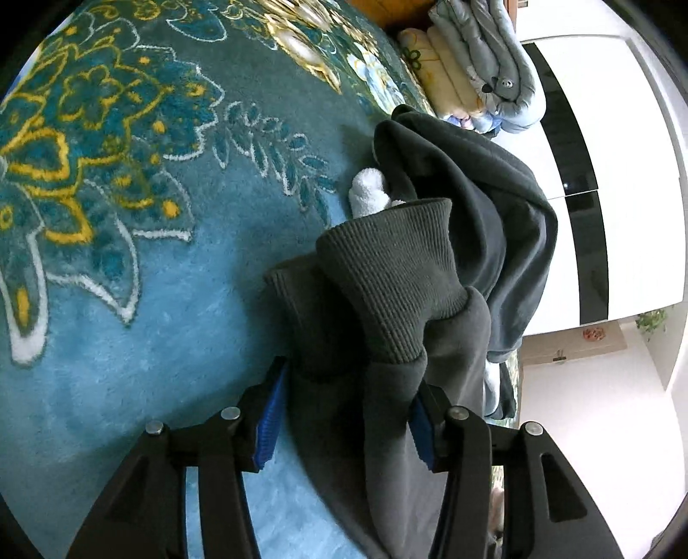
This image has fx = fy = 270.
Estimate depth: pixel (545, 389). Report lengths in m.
2.150 m
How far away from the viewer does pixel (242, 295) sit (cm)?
10.4 cm
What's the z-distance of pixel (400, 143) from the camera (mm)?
179 mm
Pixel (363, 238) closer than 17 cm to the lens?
Yep
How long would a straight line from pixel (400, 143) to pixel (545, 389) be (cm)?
317.2 cm
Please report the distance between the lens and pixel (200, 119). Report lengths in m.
0.093 m
